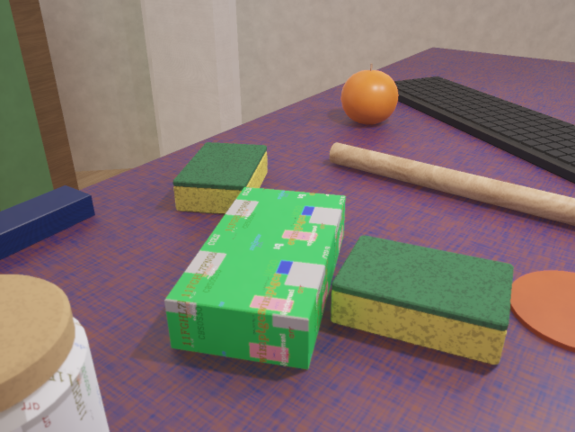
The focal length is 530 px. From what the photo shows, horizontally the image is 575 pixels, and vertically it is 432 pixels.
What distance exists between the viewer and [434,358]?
0.343m

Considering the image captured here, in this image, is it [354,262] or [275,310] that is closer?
[275,310]

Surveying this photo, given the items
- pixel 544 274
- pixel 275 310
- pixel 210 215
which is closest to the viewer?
pixel 275 310

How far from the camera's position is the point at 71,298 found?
15.86 inches

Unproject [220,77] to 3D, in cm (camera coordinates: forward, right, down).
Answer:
(204.9, -26.0, -53.5)

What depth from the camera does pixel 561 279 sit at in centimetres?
41.3

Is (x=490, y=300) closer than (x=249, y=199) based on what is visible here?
Yes

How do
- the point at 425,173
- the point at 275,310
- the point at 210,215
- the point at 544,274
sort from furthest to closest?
the point at 425,173, the point at 210,215, the point at 544,274, the point at 275,310

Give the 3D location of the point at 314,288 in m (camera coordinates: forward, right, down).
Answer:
(0.343, 0.017, 0.047)

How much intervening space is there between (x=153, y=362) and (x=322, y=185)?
298 millimetres

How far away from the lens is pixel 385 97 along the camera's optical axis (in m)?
0.722

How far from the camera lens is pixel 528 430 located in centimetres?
29.2

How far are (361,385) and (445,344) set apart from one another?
0.064 meters

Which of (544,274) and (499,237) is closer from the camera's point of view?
(544,274)

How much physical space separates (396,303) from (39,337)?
22.2 centimetres

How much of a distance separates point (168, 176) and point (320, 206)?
0.759 ft

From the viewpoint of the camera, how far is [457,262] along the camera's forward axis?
381 millimetres

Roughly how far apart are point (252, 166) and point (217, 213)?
0.061 meters

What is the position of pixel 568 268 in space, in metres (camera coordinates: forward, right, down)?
(0.433, 0.230, 0.043)

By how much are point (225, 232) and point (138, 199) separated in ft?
0.604

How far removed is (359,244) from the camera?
40.4cm

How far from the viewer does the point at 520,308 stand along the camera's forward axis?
0.382 m

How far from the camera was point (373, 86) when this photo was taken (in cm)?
71.7
